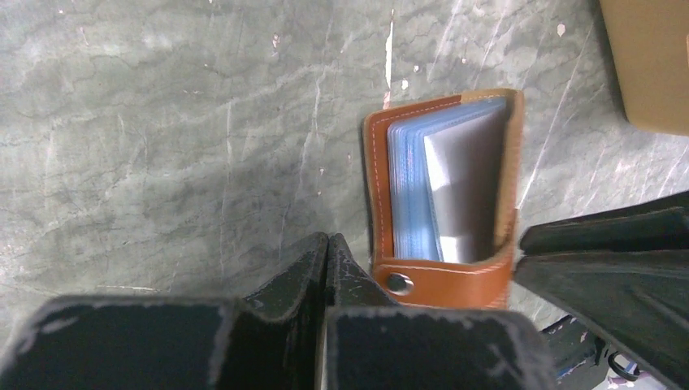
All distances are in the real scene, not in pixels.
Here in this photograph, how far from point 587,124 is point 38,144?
0.286 meters

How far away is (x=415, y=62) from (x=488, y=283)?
9.5cm

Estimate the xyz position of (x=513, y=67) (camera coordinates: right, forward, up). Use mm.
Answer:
(89, 182, 68)

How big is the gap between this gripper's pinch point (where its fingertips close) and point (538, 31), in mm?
155

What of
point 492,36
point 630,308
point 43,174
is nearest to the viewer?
point 43,174

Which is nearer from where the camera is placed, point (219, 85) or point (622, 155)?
point (219, 85)

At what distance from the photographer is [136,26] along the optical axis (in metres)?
0.099

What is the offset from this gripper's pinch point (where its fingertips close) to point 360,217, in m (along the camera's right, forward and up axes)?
(0.014, 0.010, 0.008)

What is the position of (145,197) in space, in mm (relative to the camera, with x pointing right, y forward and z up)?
(-64, 113, 0)

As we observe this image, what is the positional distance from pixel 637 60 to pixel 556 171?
0.252ft

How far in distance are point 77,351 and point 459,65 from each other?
0.562ft

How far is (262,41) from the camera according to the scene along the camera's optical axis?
117mm

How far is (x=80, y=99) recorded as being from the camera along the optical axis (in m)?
0.098

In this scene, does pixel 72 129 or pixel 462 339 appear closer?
pixel 462 339

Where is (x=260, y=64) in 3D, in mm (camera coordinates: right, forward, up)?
(-28, 119, 45)

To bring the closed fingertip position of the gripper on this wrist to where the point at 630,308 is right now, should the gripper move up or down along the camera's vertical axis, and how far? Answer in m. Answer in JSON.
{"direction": "down", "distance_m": 0.021}

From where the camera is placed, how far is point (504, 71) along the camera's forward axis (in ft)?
0.588

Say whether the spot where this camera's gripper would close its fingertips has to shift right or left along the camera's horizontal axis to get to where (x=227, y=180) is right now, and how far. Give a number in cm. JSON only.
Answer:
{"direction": "left", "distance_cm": 3.5}

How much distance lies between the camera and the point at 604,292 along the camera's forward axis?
0.395 feet

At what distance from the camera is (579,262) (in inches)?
4.80

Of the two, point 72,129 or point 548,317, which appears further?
point 548,317

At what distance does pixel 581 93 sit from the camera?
22.0cm

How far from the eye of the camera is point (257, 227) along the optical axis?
13.6cm

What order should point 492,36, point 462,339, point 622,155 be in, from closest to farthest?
1. point 462,339
2. point 492,36
3. point 622,155

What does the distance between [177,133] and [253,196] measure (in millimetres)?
34

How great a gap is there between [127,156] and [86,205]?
0.019 m

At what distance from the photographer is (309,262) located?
106mm
